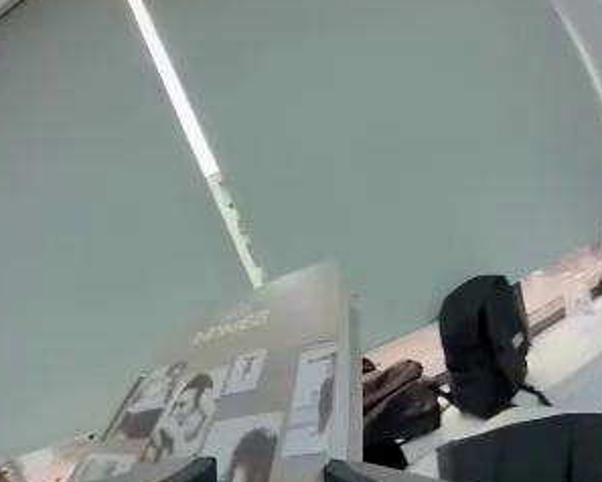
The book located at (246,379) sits 128 mm from the camera.
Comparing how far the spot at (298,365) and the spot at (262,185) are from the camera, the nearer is the spot at (298,365).
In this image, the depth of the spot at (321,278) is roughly 180 mm.
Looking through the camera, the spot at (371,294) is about 931 mm away.
